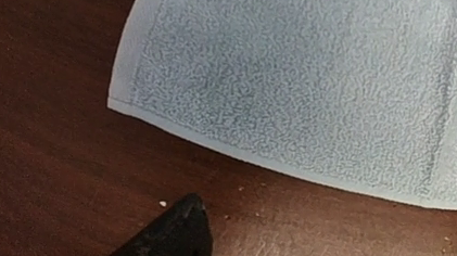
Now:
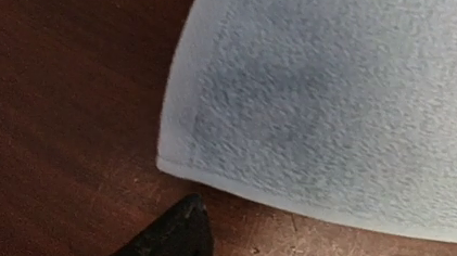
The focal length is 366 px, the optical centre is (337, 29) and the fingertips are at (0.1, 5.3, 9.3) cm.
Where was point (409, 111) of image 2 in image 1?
[305, 71]
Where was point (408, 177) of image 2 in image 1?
[305, 126]
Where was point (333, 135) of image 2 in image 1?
[239, 85]
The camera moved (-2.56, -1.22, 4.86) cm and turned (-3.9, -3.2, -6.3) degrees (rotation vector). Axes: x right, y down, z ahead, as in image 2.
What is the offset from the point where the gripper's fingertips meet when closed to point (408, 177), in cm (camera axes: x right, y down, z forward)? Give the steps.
In image 1: (305, 126)
Lens distortion: too large to triangulate
Estimated depth ≈ 15.1 cm
Right of the camera ≈ 3.1 cm
Down from the camera ≈ 6.6 cm
Offset = (right, down, depth) - fingertips = (3.1, 6.6, 15.1) - (0.1, 5.3, 9.3) = (3.0, 1.3, 5.8) cm
Between the fingers? no
